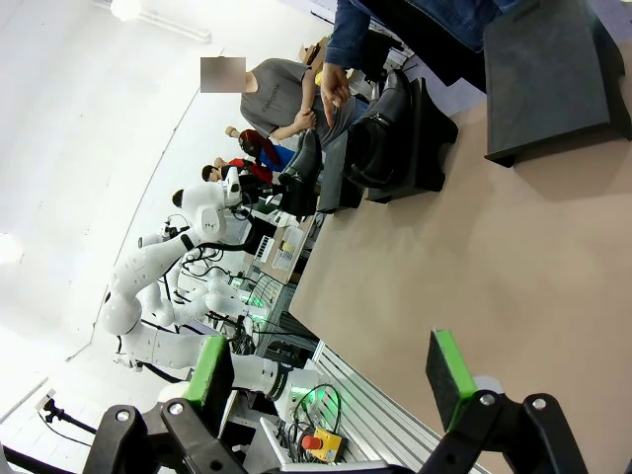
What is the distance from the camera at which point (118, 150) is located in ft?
11.147

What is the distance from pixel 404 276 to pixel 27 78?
4595 mm

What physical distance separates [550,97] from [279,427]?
1.189m

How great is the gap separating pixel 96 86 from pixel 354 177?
385.7cm

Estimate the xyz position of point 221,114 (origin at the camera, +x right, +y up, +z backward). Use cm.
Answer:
(-105.4, 144.2, -370.0)

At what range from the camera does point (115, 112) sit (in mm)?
3313

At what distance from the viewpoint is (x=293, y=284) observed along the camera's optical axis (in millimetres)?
2180

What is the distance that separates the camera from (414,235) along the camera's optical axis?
2.300 ft

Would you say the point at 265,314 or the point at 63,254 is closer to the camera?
the point at 265,314

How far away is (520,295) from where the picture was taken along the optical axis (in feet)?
1.281

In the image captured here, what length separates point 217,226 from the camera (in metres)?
1.020

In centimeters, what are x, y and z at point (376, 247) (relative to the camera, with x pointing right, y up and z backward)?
(14.2, -0.8, -84.0)

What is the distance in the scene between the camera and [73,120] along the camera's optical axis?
316.4 centimetres

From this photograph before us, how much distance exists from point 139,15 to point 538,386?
4635 mm

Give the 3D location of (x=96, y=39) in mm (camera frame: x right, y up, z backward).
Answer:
(-2544, 2367, -3077)

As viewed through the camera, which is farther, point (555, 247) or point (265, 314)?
point (265, 314)

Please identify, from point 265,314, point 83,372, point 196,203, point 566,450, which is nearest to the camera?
point 566,450

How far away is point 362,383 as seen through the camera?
88.9cm

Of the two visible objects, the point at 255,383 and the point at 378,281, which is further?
the point at 255,383

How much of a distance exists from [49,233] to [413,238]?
160.53 inches

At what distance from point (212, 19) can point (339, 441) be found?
4215 mm

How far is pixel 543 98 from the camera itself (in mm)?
365

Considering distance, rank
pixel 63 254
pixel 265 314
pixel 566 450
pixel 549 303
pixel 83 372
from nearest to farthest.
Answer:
pixel 566 450 → pixel 549 303 → pixel 265 314 → pixel 83 372 → pixel 63 254
